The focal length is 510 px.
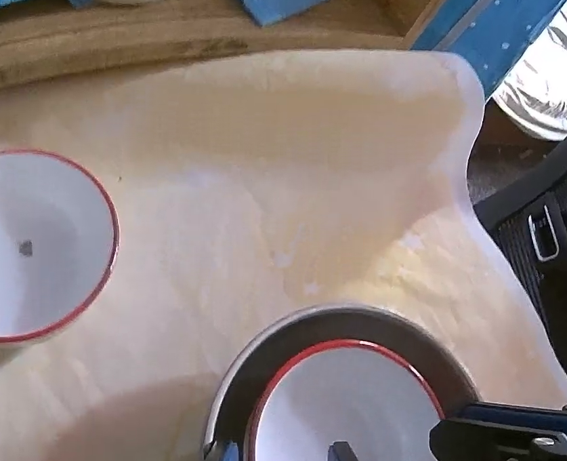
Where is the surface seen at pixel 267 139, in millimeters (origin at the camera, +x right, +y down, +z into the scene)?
(-9, -50, 274)

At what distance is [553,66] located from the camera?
4.604 ft

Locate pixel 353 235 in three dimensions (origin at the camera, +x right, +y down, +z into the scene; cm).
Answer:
(3.9, 0.2, 28.3)

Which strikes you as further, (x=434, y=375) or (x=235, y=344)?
(x=235, y=344)

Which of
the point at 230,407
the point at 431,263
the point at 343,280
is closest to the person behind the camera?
the point at 230,407

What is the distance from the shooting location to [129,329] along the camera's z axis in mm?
212

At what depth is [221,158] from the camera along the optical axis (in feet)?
0.891

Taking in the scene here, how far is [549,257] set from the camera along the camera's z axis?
0.558 metres

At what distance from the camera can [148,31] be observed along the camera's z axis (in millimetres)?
223

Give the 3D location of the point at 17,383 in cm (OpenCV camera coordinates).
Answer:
(-11.0, 5.8, 18.2)

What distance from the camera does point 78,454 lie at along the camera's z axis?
176 millimetres

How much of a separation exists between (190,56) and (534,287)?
51.4 cm

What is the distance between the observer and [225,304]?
0.234 meters

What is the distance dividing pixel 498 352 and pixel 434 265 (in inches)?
2.53

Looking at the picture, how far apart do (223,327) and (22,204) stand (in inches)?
4.31

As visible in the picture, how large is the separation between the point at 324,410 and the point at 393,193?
0.173 m

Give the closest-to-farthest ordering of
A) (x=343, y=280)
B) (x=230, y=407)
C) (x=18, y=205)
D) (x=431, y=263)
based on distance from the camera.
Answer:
(x=230, y=407), (x=18, y=205), (x=343, y=280), (x=431, y=263)

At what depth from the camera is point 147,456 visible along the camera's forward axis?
0.185 meters

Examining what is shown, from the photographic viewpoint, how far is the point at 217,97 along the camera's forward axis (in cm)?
25.5

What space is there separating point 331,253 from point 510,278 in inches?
5.17

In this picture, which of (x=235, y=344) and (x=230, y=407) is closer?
(x=230, y=407)

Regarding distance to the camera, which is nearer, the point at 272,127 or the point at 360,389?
the point at 360,389

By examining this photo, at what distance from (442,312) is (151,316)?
0.158 meters
